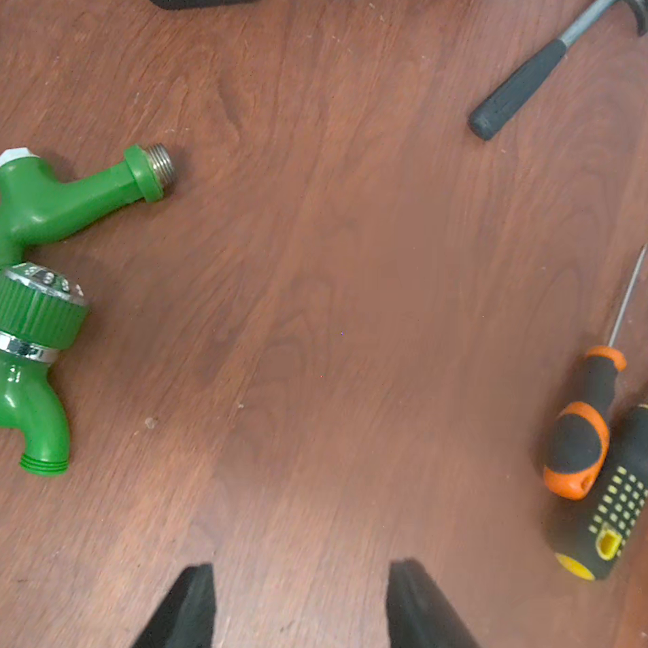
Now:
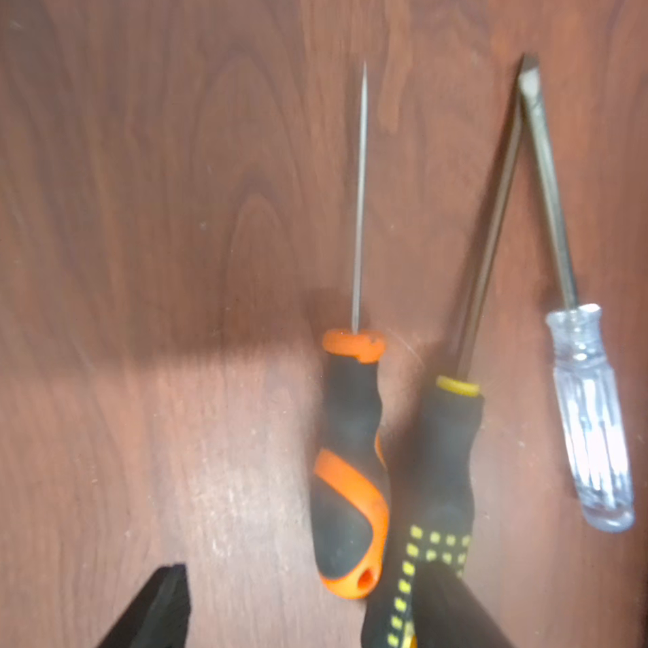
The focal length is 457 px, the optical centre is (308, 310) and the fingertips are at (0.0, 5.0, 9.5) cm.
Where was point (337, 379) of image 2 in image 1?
[594, 369]
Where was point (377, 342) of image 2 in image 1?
[624, 359]
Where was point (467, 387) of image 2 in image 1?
out of view
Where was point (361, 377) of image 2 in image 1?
[609, 373]
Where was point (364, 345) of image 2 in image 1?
[618, 356]
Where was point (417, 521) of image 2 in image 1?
[623, 464]
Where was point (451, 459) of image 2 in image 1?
[646, 443]
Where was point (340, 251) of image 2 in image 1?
[603, 317]
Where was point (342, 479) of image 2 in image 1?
[590, 415]
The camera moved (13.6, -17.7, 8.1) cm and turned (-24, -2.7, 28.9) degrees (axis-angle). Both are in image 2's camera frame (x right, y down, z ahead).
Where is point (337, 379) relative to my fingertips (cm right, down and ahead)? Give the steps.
In image 1: (594, 369)
Lens distortion: small
Corrected for the turn = (594, 369) rotated by (24, 2.7, -28.9) degrees = (597, 3)
Parallax in y = 3 - 379 = -376 px
Pixels from centre = 3 - 310 = -307 px
Depth = (focal length * move down - pixels from centre * move ahead) / parallax = (457 * (-17.7) - (-307) * 8.1) / (-376) = (-8088.9 - (-2486.7)) / (-376) = -5602.2 / (-376) = 14.9 cm
Right of the camera ≈ 1.0 cm
Down from the camera ≈ 2.1 cm
From the fingertips = (right, down, depth) - fingertips = (1.0, 2.1, 14.9) - (0.0, 5.0, 9.5) = (1.0, -2.9, 5.4) cm
Between the fingers? no
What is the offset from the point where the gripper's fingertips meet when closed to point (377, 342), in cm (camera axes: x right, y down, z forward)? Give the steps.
In image 1: (624, 359)
Lens distortion: small
Corrected for the turn = (624, 359) rotated by (24, 2.7, -28.9) degrees = (629, -29)
Parallax in y = -29 - 342 = -371 px
Pixels from centre = -29 - 310 = -339 px
Depth = (focal length * move down - pixels from centre * move ahead) / parallax = (457 * (-17.7) - (-339) * 8.1) / (-371) = (-8088.9 - (-2745.9)) / (-371) = -5343 / (-371) = 14.4 cm
Right of the camera = (x - centre x) * depth / focal length = (377 - 308) * 14.4 / 457 = 2.2 cm
Down from the camera = (y - centre y) * depth / focal length = (342 - 310) * 14.4 / 457 = 1.0 cm
From the fingertips = (right, down, depth) - fingertips = (2.2, 1.0, 14.4) - (0.0, 5.0, 9.5) = (2.2, -4.0, 4.9) cm
Between the fingers? no
